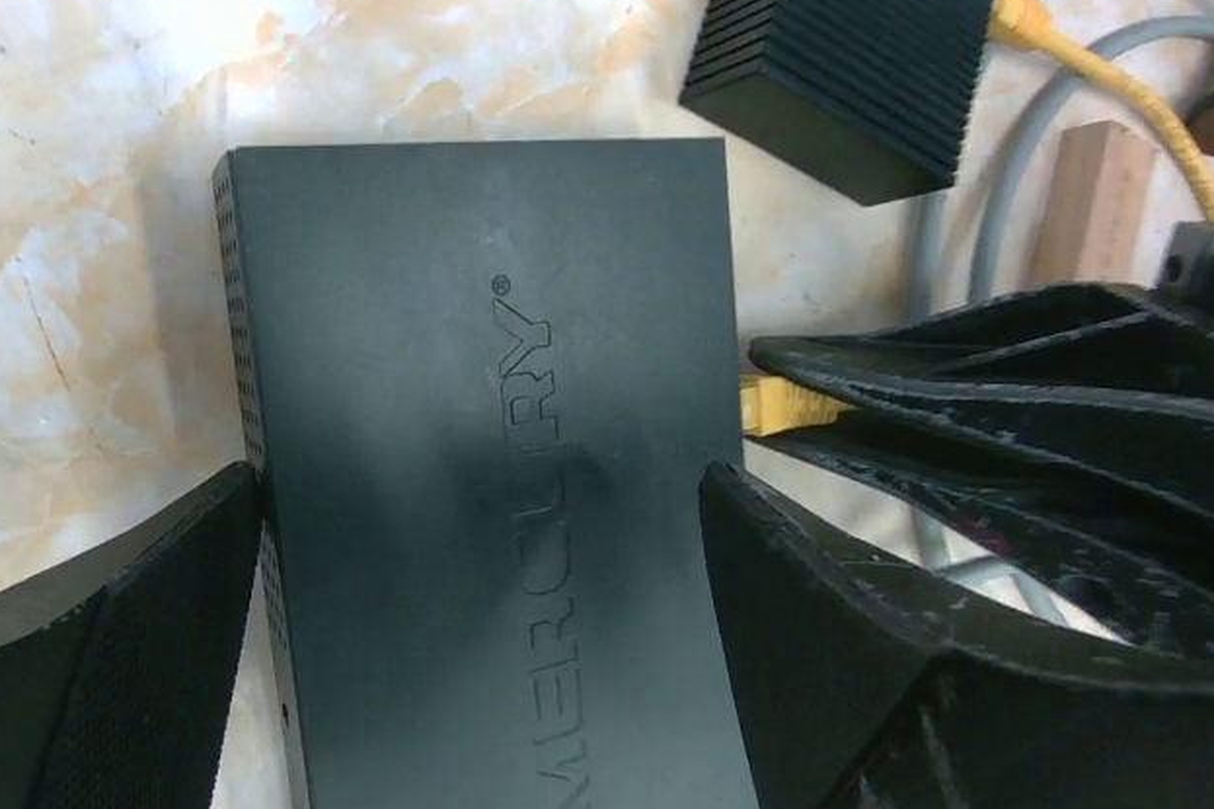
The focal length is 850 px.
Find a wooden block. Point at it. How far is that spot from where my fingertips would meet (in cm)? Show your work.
Where the fingertips would meet: pixel (487, 486), depth ≈ 14.9 cm
Wooden block: pixel (1107, 156), depth ≈ 24.8 cm
Forward = object depth - fingertip depth = 24.8 - 14.9 = 9.9 cm
Right of the fingertips ≈ 18.5 cm
Down from the fingertips ≈ -8.5 cm
Distance = sqrt(forward^2 + right^2 + down^2) = sqrt(9.9^2 + 18.5^2 + (-8.5)^2) = 22.6 cm
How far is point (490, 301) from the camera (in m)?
0.15
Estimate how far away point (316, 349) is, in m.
0.14
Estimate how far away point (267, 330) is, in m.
0.14
